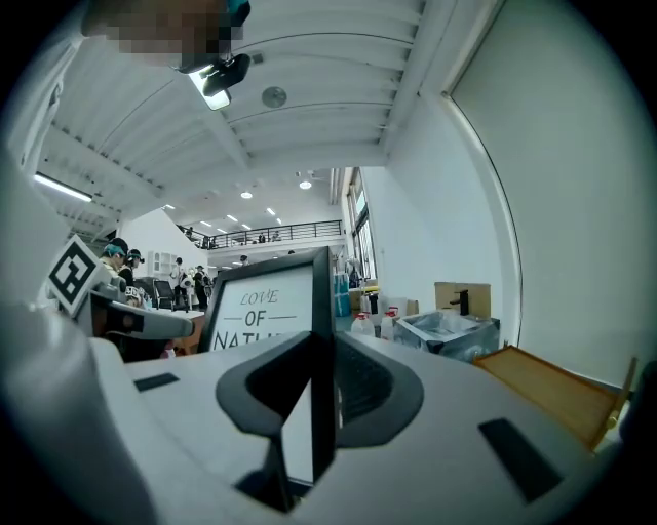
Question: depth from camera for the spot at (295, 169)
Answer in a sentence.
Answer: Along the camera's viewing axis, the spot at (295, 169) is 72.9 in out.

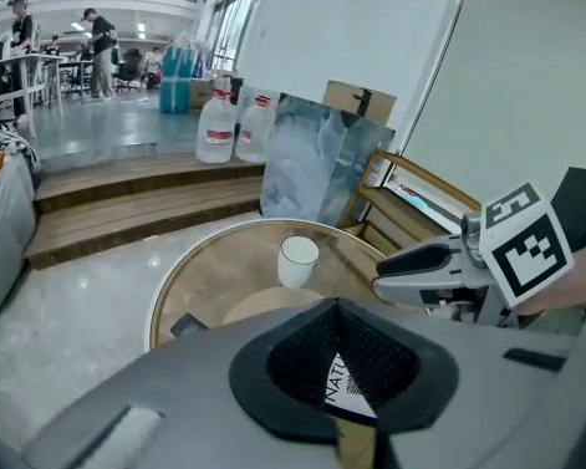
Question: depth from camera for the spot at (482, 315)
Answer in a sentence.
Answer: Along the camera's viewing axis, the spot at (482, 315) is 4.2 in out.

